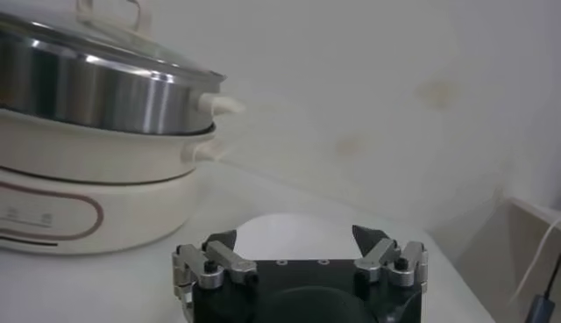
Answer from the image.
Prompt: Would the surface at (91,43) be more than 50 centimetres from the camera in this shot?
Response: No

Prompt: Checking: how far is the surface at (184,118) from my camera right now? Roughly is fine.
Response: 32 centimetres

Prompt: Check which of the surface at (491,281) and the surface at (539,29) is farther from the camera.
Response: The surface at (491,281)

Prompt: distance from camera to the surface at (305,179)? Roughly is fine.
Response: 74 centimetres

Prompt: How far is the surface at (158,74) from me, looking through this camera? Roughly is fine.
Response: 28 centimetres

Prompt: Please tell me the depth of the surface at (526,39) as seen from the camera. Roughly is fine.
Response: 61 centimetres

